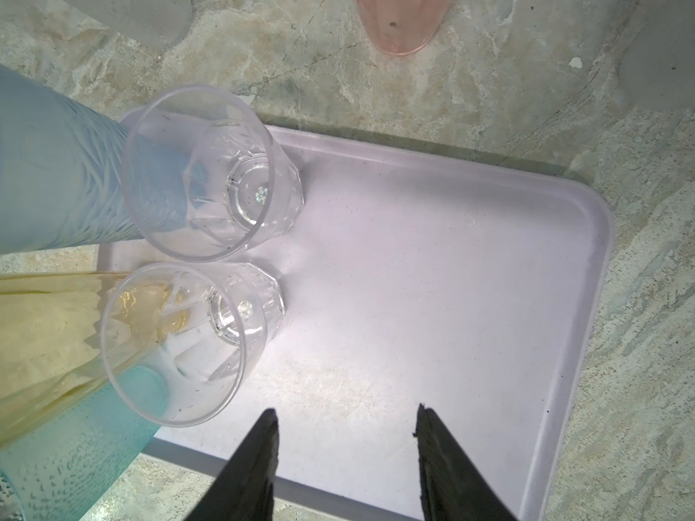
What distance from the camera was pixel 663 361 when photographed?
216mm

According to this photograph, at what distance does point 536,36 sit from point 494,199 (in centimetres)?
11.1

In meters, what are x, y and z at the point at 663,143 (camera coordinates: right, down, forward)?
(0.216, -0.076, 0.206)

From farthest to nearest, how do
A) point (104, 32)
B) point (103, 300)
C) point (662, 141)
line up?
point (104, 32) > point (662, 141) > point (103, 300)

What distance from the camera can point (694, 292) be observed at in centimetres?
21.0

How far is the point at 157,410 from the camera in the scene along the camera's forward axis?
0.17 meters

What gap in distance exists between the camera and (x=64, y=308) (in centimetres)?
15.5

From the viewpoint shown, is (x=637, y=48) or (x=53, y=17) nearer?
(x=637, y=48)

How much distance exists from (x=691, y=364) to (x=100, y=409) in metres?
0.41

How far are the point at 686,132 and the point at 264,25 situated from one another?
309mm

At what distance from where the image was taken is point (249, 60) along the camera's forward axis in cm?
23.5

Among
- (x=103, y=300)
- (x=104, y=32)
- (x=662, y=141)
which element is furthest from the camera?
(x=104, y=32)

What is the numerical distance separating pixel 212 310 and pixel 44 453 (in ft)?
0.38

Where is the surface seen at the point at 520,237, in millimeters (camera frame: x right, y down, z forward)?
(124, -16, 217)

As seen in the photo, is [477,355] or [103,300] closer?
[103,300]

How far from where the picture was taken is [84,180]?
0.458ft

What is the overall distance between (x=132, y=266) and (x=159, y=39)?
0.565 feet

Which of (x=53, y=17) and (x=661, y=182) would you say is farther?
(x=53, y=17)

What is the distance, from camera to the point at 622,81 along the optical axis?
0.669ft

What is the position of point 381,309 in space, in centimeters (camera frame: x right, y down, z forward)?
(2.7, 3.5, 23.5)

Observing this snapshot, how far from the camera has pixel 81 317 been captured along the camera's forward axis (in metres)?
0.16

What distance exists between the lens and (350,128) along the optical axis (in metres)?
0.23

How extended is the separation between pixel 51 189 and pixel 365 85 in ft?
0.64
